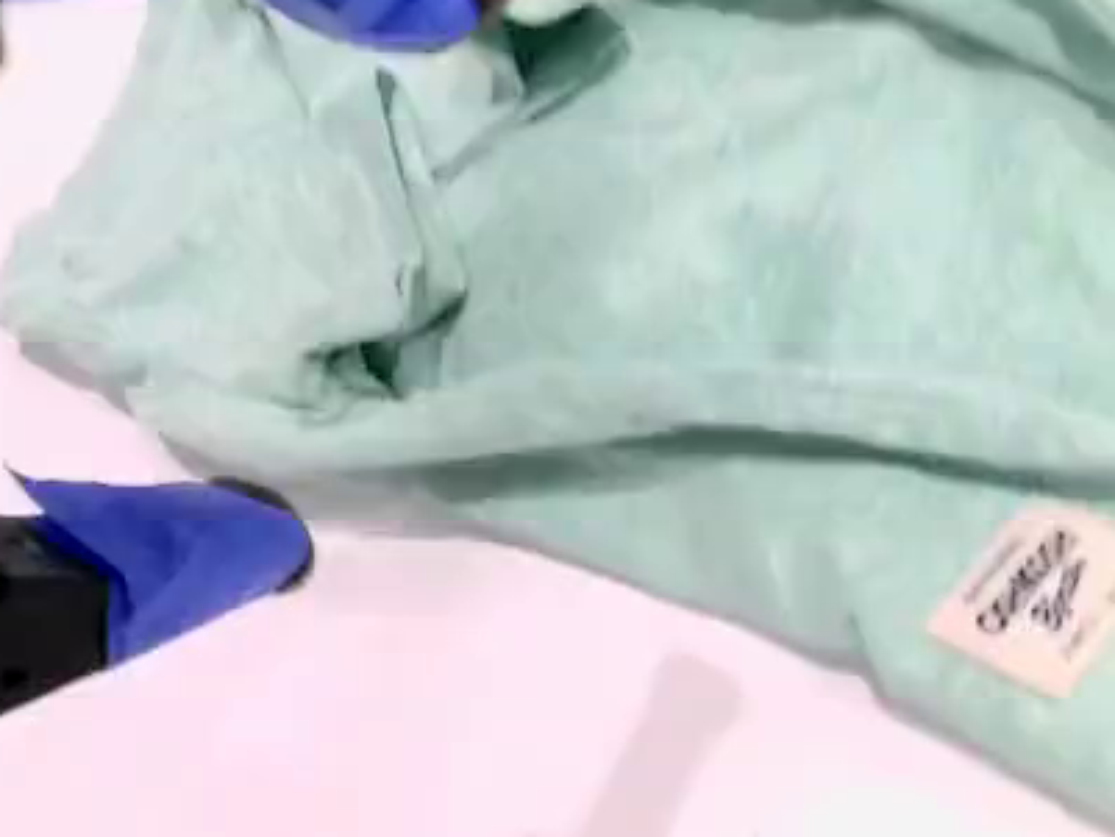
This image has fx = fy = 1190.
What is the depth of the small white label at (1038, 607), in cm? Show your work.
Physical size: about 2.5 cm
Opposite edges: (993, 665), (1106, 524)
Size in the image = sqrt((1106 - 993)^2 + (665 - 524)^2) = 181 px
Distance from the camera = focal length * physical size / size in the image = 1190 * 2.5 / 181 = 16.4 cm
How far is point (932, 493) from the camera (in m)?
0.176
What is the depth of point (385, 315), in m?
0.222
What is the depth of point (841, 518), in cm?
18.2
